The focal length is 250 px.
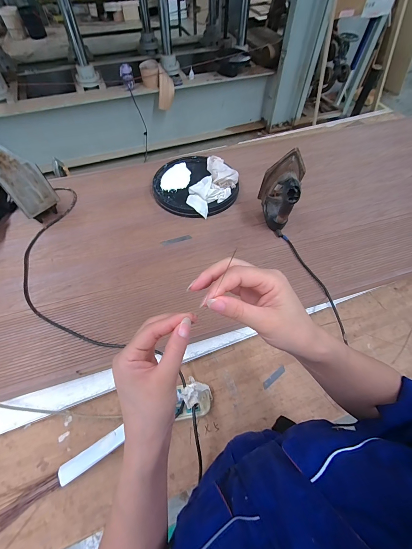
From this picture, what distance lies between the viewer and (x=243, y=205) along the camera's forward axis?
3.078 feet

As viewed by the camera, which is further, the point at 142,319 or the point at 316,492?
the point at 142,319

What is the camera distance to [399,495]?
0.21 meters

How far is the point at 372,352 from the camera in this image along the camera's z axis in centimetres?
71.4

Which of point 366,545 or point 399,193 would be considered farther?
point 399,193

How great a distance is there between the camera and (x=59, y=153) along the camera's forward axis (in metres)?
2.26

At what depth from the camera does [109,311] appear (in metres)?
0.70

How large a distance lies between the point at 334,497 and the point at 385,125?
150.0 cm

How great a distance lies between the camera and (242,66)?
2.26m

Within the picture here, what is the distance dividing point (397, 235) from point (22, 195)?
120.3cm

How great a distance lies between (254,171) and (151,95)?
1.65 metres

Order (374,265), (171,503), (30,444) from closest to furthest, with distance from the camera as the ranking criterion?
(171,503) < (30,444) < (374,265)

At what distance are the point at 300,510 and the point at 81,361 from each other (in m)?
0.55

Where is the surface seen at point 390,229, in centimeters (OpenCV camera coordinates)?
(61.4, -15.1, 84.9)

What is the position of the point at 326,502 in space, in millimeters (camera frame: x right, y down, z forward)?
(109, 205, 229)

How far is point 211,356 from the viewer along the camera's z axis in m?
0.71

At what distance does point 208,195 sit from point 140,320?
486 millimetres

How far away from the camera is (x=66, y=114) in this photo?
6.882ft

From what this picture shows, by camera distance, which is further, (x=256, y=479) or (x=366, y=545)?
(x=256, y=479)

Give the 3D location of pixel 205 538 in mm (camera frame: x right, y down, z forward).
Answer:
(0, 243, 234)

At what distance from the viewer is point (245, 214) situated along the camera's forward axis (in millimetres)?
915

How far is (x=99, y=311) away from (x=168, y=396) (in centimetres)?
53.6

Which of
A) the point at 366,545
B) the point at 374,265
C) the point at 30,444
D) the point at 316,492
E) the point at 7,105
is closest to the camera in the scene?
the point at 366,545
